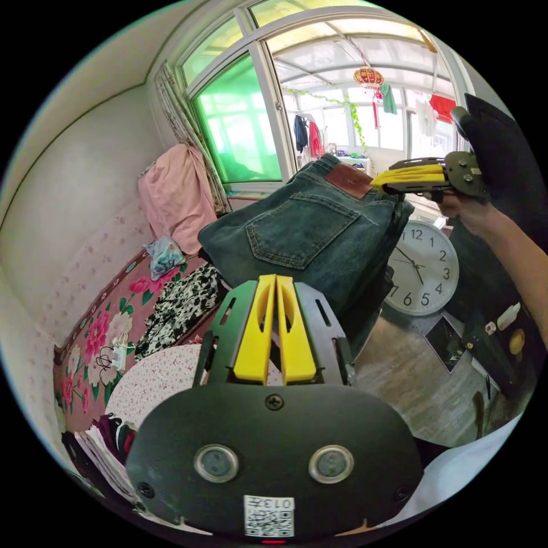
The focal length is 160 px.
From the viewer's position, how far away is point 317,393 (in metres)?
0.048

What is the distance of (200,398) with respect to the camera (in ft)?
0.146

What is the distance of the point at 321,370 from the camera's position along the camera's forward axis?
6.1 cm

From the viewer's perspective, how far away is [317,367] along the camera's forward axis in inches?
2.46

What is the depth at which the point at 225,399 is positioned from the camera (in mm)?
45

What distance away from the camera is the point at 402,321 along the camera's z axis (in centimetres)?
29.5

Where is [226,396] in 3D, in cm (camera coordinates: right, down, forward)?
(-1.8, 4.2, 4.6)

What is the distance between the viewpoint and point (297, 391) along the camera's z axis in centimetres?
4.9

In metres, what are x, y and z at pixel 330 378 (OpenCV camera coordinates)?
(0.023, 0.041, 0.057)

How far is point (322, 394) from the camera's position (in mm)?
47

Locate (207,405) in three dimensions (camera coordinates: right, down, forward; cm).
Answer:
(-2.4, 4.4, 4.3)

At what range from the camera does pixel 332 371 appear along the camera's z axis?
6.0 centimetres
